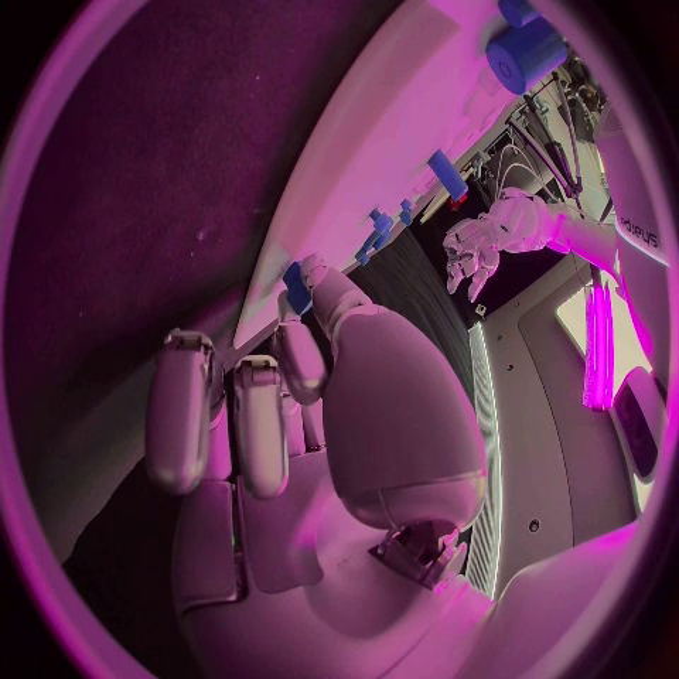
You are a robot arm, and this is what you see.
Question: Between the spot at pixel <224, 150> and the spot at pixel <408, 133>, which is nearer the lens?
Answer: the spot at pixel <224, 150>

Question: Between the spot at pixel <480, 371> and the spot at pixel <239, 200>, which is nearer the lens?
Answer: the spot at pixel <239, 200>

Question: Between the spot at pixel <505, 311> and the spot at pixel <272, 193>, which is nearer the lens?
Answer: the spot at pixel <272, 193>

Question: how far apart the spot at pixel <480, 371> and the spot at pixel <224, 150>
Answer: 262.7cm

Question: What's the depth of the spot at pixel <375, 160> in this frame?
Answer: 6.9cm

